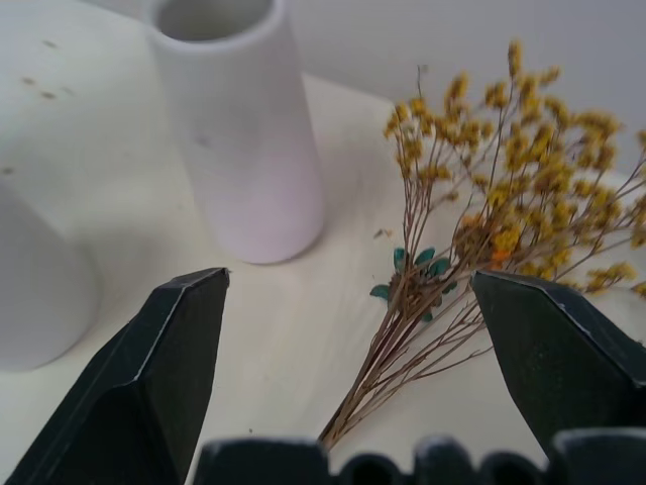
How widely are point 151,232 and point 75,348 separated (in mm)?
87

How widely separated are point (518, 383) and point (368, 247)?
0.195 meters

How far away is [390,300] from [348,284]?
0.104 feet

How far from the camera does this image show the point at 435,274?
0.234 metres

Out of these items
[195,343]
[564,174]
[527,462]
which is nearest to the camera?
[527,462]

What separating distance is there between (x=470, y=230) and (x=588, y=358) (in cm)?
17.4

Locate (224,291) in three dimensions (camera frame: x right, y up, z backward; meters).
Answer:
(-0.024, -0.013, -0.101)

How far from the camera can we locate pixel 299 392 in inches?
8.78

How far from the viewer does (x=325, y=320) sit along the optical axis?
24.7cm

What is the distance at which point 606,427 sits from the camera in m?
0.062

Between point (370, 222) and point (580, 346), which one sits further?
point (370, 222)

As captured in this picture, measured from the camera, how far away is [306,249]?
27.6 centimetres

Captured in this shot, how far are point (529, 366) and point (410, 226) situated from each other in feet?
0.677

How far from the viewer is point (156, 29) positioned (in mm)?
165

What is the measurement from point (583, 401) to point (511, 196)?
0.185m

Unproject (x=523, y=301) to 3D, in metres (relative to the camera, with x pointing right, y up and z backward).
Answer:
(0.042, -0.012, -0.081)

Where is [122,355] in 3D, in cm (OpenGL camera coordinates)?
(-3.0, -1.8, -6.2)

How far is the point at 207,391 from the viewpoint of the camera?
0.274 ft

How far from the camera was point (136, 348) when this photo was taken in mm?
63

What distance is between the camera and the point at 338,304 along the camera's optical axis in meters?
0.254

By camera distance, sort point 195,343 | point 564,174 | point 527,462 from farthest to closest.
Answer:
point 564,174 > point 195,343 > point 527,462

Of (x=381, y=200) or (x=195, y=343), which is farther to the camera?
(x=381, y=200)

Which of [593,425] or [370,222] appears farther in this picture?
[370,222]
